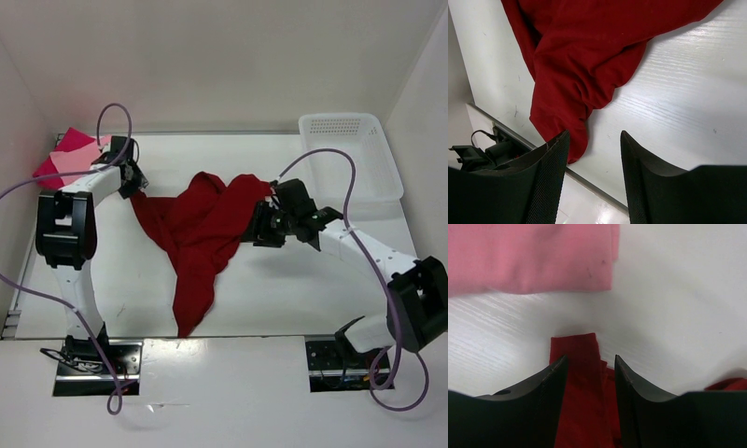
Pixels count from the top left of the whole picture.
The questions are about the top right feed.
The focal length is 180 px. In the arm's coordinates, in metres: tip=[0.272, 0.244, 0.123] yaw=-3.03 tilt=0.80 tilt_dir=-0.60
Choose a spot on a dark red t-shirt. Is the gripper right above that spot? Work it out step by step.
Dark red t-shirt: at (588, 56)
Where the gripper would land: (651, 100)
Gap right in the picture ~ -0.078 m
Gap up in the picture ~ 0.051 m
Picture right, in the arm's axes = (cos(yaw), sin(yaw)) = (cos(-3.03), sin(-3.03)) = (-0.994, -0.111)
Picture up, in the arm's axes = (-sin(yaw), cos(yaw)) = (0.111, -0.994)
Move = gap right * picture right + gap up * picture up = -0.078 * (-0.994, -0.111) + 0.051 * (0.111, -0.994) = (0.083, -0.042) m
Goal = tip + move = (0.272, 0.244) + (0.083, -0.042) = (0.355, 0.202) m
Length of the move = sqrt(0.083**2 + (-0.042)**2) = 0.093 m
Lined up (within 0.02 m)? 0.093 >= 0.02, so no
